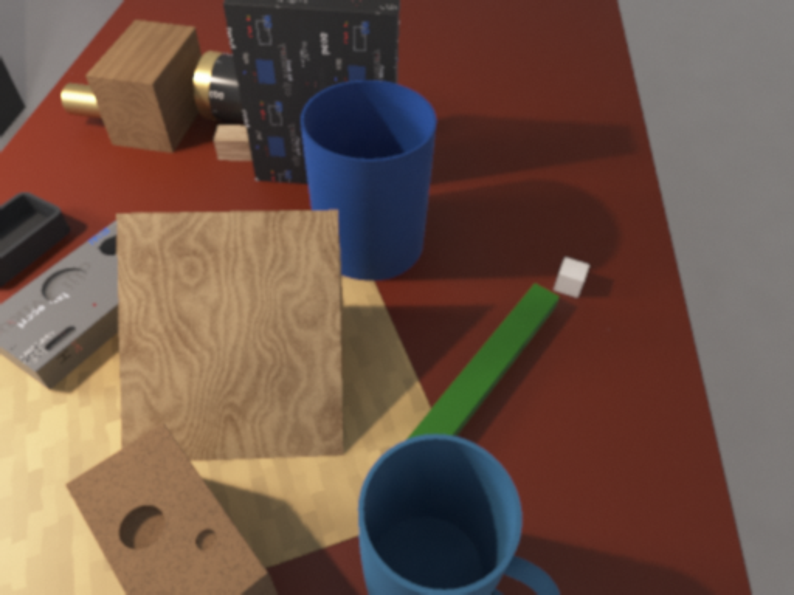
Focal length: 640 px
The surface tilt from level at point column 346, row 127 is 89 deg.
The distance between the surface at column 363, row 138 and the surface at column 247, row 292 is 185 mm.
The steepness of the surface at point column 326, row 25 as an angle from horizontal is 90 deg.
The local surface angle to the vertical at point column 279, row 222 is 51 deg.
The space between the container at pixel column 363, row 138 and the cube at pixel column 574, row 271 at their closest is 119 mm.
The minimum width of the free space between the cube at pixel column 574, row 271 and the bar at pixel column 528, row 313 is 16 mm.
